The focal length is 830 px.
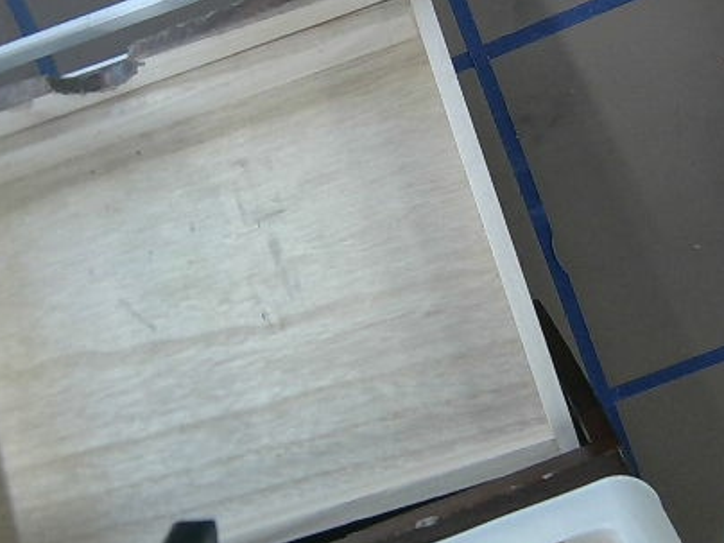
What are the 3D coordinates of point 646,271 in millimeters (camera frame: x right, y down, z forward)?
(182, 0, 522)

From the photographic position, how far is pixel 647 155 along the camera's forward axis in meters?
0.50

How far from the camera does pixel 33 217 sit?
0.46 metres

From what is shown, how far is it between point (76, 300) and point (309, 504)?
0.547ft

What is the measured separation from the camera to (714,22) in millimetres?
479

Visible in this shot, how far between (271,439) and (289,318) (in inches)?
2.47

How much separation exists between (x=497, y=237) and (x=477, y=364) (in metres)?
0.07

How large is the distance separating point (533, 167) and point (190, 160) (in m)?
0.21

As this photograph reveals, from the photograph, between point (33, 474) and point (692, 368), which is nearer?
point (33, 474)

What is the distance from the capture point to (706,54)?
484mm

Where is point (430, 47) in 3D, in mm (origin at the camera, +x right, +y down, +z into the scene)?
(33, -106, 385)

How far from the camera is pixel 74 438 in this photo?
1.484ft

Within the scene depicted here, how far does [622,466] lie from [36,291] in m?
0.32

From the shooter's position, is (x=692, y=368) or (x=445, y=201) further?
(x=692, y=368)

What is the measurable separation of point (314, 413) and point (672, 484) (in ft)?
0.91

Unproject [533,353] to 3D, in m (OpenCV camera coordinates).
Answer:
(0.079, 0.038, 0.381)

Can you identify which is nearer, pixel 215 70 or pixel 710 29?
pixel 215 70

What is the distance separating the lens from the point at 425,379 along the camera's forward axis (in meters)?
0.42

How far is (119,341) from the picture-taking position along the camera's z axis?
45.0 cm

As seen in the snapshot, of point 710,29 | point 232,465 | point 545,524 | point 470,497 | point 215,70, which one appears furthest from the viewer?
point 710,29

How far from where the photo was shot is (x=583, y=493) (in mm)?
327

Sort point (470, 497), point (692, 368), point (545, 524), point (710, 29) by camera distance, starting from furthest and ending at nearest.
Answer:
point (692, 368) → point (710, 29) → point (470, 497) → point (545, 524)

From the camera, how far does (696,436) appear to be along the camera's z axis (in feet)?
1.81
